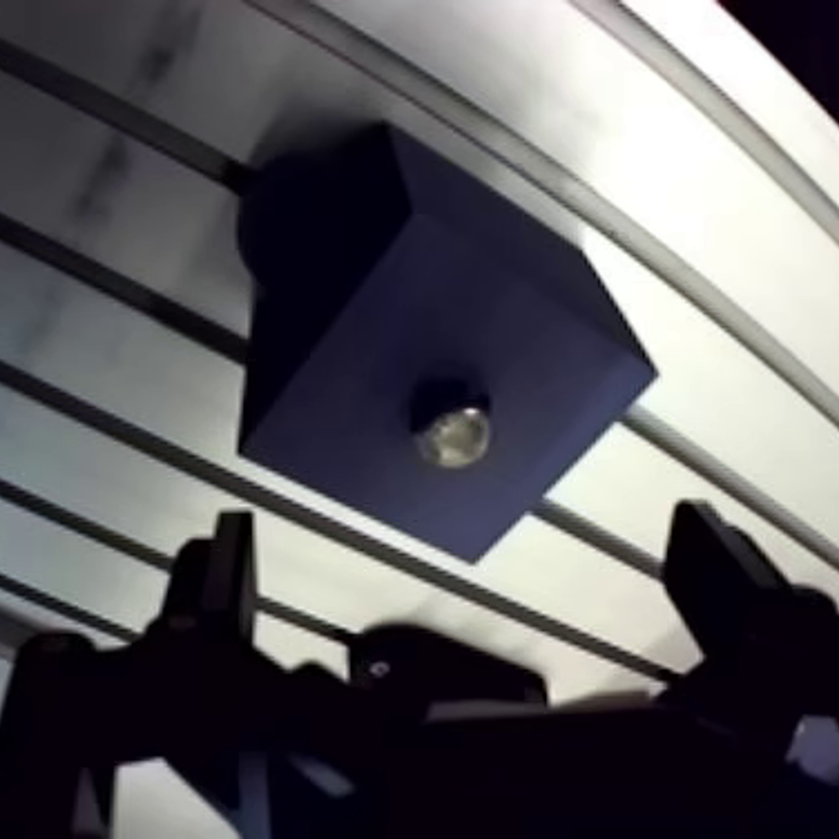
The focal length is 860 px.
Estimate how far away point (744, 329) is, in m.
0.273
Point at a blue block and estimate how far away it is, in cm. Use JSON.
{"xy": [378, 291], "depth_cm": 18.2}
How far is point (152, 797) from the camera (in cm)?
42.6
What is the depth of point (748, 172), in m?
0.233
